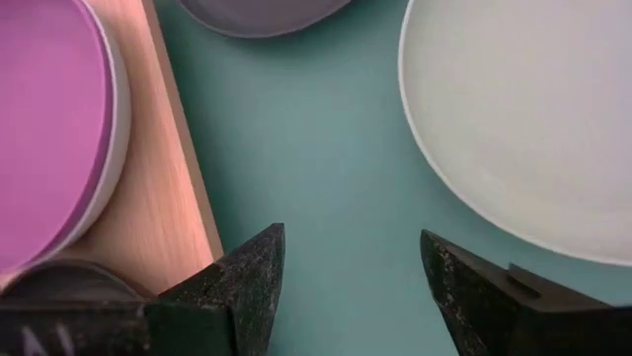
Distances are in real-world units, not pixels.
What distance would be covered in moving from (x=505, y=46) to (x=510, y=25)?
12 millimetres

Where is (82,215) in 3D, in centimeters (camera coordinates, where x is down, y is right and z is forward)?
(2.1, -14.3, 19.2)

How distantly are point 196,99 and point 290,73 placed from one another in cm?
8.1

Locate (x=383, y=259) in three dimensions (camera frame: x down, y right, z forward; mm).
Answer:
(49, 41, 196)

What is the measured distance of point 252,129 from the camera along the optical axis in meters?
0.23

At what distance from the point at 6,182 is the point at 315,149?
0.25 metres

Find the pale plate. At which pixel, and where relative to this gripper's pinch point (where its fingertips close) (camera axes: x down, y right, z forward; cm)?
[523,119], offset (-5.1, 10.0, 6.0)

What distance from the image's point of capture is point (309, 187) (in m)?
0.22

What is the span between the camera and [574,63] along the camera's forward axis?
163 millimetres

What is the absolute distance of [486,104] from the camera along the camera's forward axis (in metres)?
0.17

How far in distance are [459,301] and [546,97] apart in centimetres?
14.2

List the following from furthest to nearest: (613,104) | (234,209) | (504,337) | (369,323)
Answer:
(234,209) → (369,323) → (613,104) → (504,337)

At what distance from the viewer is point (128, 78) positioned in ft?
0.72

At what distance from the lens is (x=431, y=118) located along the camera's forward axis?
7.01 inches

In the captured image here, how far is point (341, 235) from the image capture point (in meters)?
0.21

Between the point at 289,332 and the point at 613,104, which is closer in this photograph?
the point at 613,104

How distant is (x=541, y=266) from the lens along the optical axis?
0.17m
